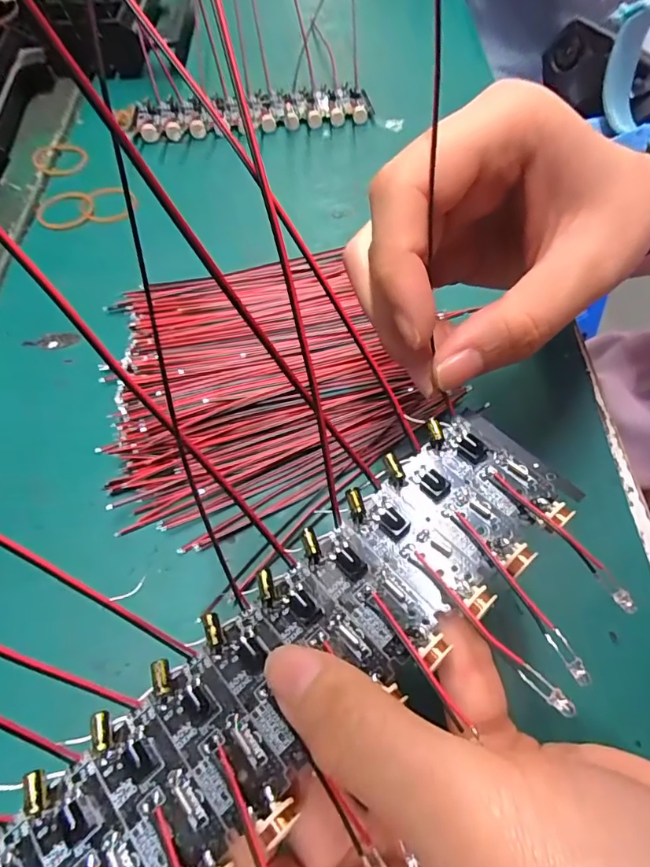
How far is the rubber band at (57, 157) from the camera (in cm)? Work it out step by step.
Endpoints: (33, 165), (88, 155)
True size ≈ 3.6 cm
Size in the image = √((88 − 33)² + (165 − 155)²) = 56 px
Focal length ≈ 500 px
Depth = focal length × true size ÷ size in the image = 500 × 3.6 ÷ 56 = 32.1 cm
